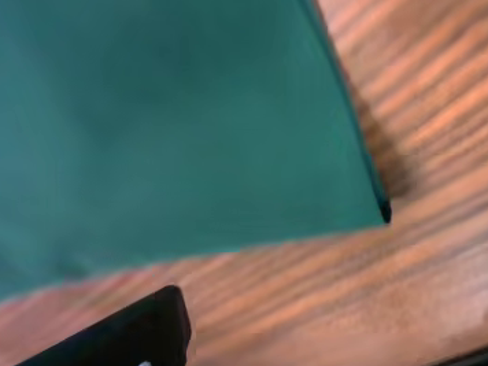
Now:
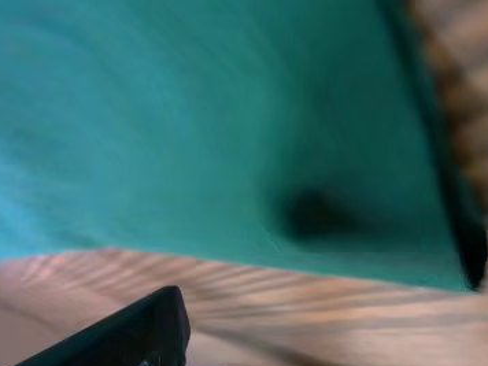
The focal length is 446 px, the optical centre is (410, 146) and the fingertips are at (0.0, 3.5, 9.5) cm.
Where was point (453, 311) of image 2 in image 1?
[369, 282]
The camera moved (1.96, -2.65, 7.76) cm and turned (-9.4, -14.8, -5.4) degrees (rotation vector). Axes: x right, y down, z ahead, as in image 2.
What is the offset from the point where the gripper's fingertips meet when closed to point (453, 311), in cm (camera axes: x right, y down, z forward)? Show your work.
Match in image 1: (369, 282)
Lens distortion: small
With the camera's turn undone = (369, 282) rotated by (9.4, 14.8, 5.4) degrees = (476, 207)
Disparity in y = 207 - 311 = -104 px
Pixels from centre = 207 - 146 = 61 px
Depth = (focal length × move down - pixels from centre × move ahead) / disparity = (446 × (-2.65) - 61 × 7.76) / (-104) = (-1181.9 - 473.36) / (-104) = -1655.26 / (-104) = 15.9 cm
Right of the camera = (x - centre x) × depth / focal length = (453 - 410) × 15.9 / 446 = 1.5 cm
Down from the camera = (y - centre y) × depth / focal length = (311 - 146) × 15.9 / 446 = 5.9 cm
From the fingertips = (right, down, depth) - fingertips = (1.5, 5.9, 15.9) - (0.0, 3.5, 9.5) = (1.5, 2.4, 6.4) cm
Between the fingers? no
